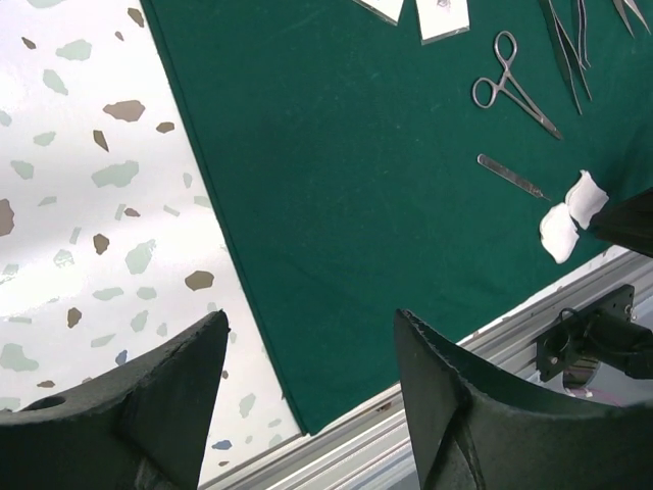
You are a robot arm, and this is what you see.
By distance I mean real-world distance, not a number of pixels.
Straight-line distance, the spot at pixel [93, 212] to the spot at pixel [429, 252]: 10.5 inches.
Along the camera's viewing axis, the spot at pixel [495, 401] is 2.6 inches out.
In this image, the spot at pixel [509, 241] is behind the spot at pixel [50, 66] by roughly 8.3 inches.
Measured point to point, the spot at pixel [28, 174] and the spot at pixel [290, 427] are 10.5 inches apart.
From where the picture was taken, the spot at pixel [290, 427] is about 13.5 inches away.
